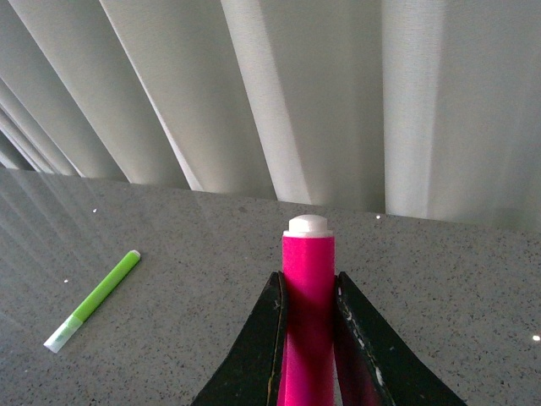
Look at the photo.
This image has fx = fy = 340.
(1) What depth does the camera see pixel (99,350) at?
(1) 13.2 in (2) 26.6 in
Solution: 1
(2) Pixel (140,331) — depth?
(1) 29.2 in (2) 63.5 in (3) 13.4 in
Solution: 3
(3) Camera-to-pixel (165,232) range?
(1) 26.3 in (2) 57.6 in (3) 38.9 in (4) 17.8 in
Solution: 4
